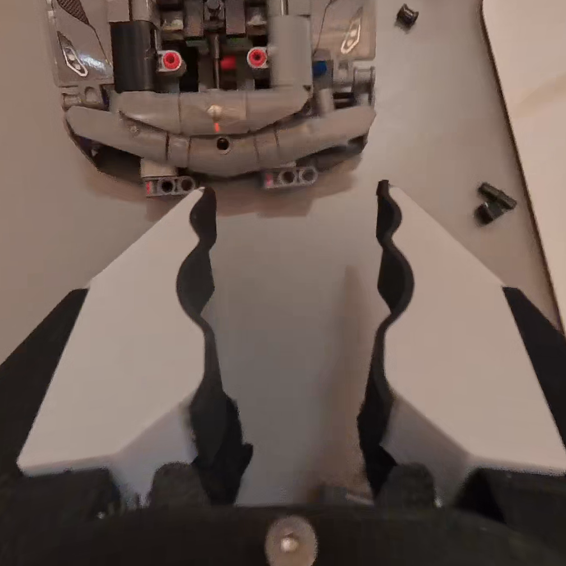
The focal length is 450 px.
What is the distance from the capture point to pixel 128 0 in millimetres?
153

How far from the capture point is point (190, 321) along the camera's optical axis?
0.278 feet

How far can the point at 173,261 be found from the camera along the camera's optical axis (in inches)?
3.87

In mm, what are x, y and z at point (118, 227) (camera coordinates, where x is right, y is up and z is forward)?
(-71, 26, 195)

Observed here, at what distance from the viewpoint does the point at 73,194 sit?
19.7 cm

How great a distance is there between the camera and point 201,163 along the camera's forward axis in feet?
0.553

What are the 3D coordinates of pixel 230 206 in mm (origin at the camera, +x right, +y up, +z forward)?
(-23, 35, 194)

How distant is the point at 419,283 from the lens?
93mm

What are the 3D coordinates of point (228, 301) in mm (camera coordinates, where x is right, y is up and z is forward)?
(-23, -6, 192)

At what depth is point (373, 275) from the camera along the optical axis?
19.0 centimetres

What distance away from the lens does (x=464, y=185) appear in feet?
0.625

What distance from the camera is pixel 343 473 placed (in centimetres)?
18.6
